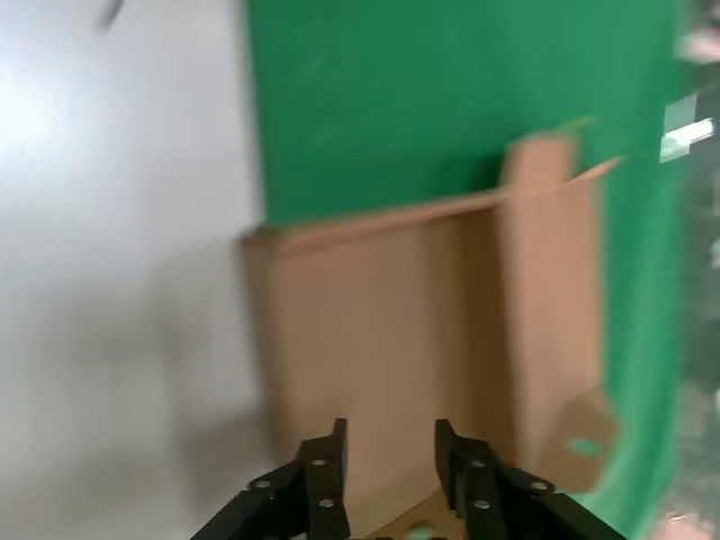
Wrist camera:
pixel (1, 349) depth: 194 mm
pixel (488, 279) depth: 331 mm
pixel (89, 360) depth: 216 mm
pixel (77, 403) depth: 214 mm
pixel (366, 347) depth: 293 mm
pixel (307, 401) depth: 269 mm
